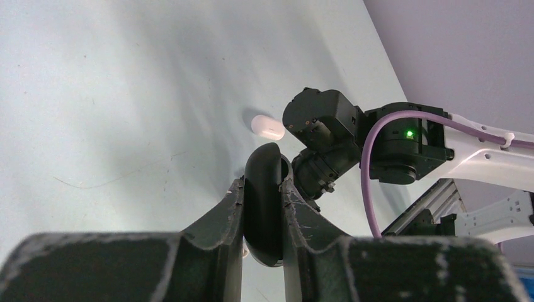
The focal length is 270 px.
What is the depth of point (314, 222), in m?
0.087
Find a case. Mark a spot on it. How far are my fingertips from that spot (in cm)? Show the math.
Where the fingertips would meet: pixel (266, 186), depth ≈ 14.9 cm
Case: pixel (263, 220), depth ≈ 12.6 cm
Ahead = object depth − fingertip depth = 12.6 − 14.9 = -2.3 cm
Right of the fingertips ≈ -0.1 cm
Down from the fingertips ≈ 1.3 cm
Distance = √(ahead² + right² + down²) = √((-2.3)² + (-0.1)² + 1.3²) = 2.6 cm
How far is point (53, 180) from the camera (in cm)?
32.0
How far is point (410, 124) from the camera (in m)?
0.290
